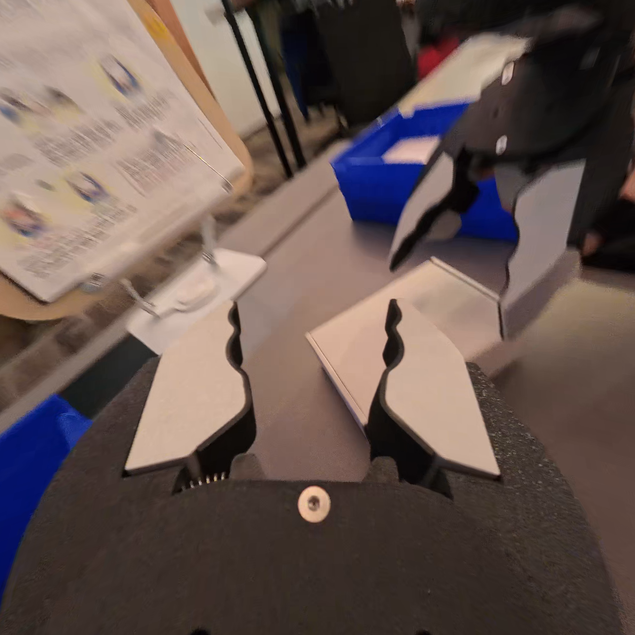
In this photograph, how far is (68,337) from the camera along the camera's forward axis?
1991 mm

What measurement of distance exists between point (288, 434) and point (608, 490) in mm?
228

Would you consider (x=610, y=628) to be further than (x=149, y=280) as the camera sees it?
No

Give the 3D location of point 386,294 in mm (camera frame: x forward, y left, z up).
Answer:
(263, -68, 23)

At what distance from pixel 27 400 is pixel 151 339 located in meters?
0.205

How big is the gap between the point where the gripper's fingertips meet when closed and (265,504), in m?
0.104

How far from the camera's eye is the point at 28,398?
40.6cm

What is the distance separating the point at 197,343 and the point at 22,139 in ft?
1.075

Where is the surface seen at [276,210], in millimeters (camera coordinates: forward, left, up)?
(605, 92, 243)

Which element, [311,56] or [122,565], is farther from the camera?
[311,56]

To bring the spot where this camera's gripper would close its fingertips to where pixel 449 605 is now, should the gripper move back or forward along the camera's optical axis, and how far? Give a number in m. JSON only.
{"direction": "back", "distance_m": 0.105}

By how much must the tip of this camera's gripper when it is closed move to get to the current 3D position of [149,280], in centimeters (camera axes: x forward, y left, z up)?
(205.8, 138.4, 29.9)

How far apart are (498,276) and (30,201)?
488 millimetres

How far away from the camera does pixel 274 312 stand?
37.7 centimetres

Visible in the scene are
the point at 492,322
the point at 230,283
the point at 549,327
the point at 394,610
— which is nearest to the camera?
the point at 394,610

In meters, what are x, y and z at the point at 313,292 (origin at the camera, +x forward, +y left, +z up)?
(0.380, 0.005, 0.035)

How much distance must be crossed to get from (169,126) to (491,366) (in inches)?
17.41

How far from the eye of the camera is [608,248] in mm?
264

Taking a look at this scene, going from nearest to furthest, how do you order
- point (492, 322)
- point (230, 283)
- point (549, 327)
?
1. point (492, 322)
2. point (549, 327)
3. point (230, 283)

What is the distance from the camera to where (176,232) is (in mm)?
323

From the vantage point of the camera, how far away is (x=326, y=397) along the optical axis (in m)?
0.268

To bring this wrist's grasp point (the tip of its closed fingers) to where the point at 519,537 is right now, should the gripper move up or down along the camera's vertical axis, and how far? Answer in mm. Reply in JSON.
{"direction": "down", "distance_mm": 49}

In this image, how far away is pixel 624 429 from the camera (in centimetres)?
18.6

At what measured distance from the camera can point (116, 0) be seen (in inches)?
11.26

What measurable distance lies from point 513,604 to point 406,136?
61.9 centimetres

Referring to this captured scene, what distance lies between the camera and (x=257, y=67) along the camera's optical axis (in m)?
4.371
